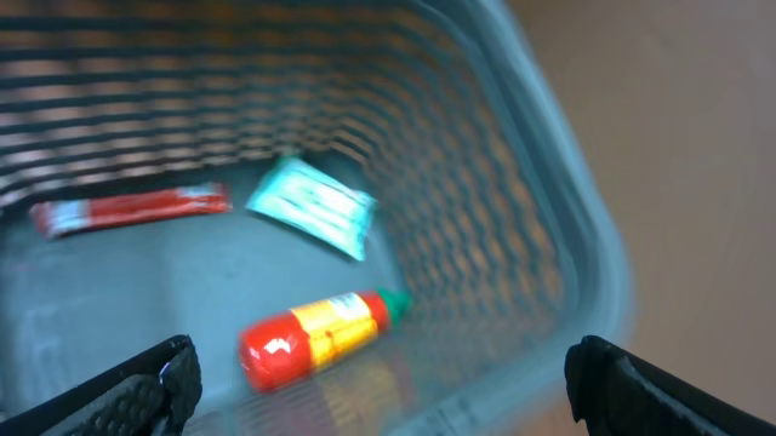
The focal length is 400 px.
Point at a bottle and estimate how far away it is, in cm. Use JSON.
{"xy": [303, 338], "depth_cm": 35.0}
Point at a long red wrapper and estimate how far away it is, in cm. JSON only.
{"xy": [63, 218], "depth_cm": 34.2}
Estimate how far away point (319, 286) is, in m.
0.428
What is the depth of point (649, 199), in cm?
49.6
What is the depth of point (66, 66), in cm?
24.4
